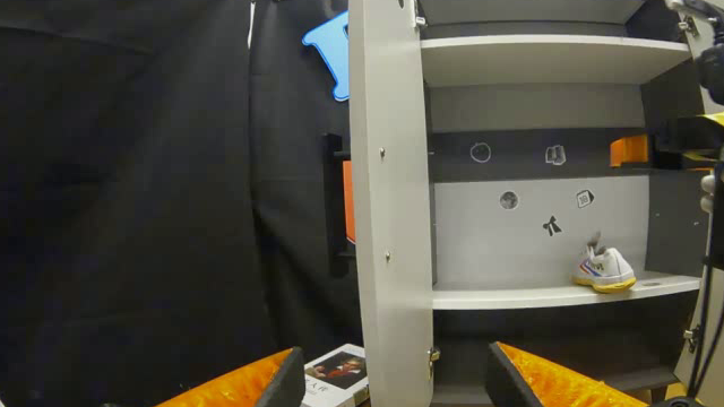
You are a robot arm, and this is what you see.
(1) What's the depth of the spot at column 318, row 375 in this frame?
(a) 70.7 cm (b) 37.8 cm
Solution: a
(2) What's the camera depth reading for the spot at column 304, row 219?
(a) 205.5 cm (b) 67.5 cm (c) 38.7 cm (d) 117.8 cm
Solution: d
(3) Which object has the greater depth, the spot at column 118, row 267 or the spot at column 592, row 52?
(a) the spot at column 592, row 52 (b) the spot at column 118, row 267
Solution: b
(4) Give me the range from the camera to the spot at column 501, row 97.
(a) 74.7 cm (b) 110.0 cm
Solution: a
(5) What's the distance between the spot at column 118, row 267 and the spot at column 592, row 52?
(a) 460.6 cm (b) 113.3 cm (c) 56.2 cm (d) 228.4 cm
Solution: b
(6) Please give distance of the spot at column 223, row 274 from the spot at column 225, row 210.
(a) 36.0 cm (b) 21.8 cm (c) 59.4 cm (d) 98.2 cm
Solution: b
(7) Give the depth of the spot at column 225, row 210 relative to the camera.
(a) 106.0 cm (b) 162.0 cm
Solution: a
